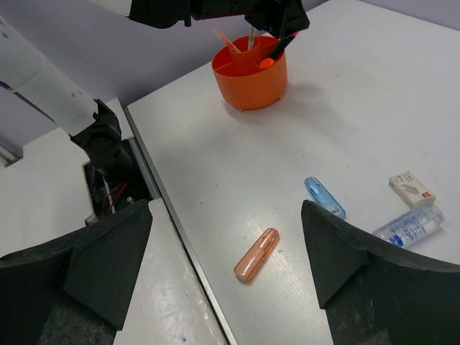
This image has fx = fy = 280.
If you compare the highlighter at column 248, row 266 and the blue marker, the one nearest the gripper jaws is the highlighter.
